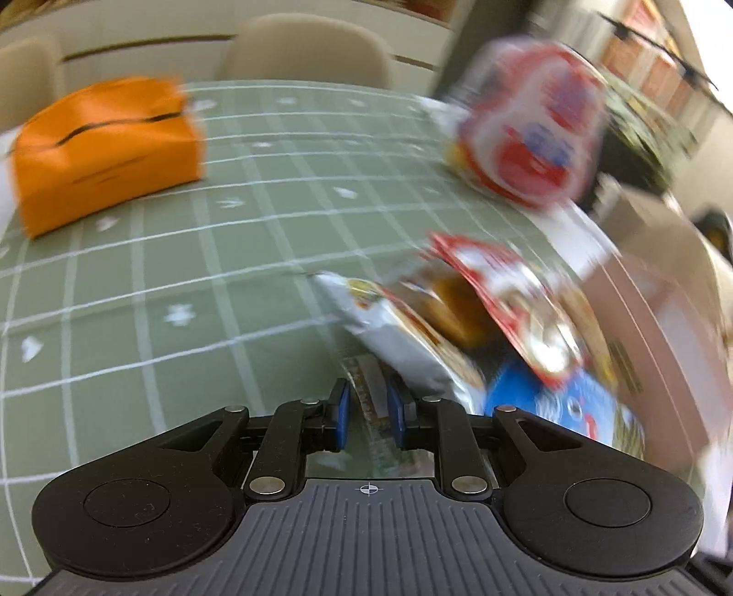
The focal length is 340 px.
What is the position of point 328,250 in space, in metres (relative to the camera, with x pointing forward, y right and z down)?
(0.235, -0.027, -0.036)

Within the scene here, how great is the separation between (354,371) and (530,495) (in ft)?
0.409

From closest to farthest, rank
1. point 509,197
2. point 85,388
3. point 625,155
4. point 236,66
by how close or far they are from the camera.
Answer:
point 85,388 < point 509,197 < point 236,66 < point 625,155

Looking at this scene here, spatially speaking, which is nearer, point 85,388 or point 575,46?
point 85,388

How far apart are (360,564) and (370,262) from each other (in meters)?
0.210

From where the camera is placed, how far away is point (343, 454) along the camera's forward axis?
15.0cm

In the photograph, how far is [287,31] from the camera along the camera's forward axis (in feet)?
1.747

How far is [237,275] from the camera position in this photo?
0.649 ft

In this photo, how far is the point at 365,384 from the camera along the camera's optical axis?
163mm

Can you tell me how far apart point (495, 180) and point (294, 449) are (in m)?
0.364

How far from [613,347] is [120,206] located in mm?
413

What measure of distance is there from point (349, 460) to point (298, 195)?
0.666 ft

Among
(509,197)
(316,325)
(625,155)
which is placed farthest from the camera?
(625,155)

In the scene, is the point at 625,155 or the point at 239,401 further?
the point at 625,155

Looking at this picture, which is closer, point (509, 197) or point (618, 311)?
point (618, 311)

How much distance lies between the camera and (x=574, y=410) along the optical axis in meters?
0.160

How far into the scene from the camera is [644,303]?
0.693 feet

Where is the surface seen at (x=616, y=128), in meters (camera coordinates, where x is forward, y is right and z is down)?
(1.398, 1.445, -1.010)

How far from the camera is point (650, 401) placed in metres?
0.189

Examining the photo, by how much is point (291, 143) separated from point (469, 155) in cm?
18.7

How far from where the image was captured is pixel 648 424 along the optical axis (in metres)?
0.185

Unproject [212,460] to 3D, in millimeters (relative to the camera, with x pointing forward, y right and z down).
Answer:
(64, -34, 35)

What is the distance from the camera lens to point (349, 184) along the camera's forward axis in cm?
29.7
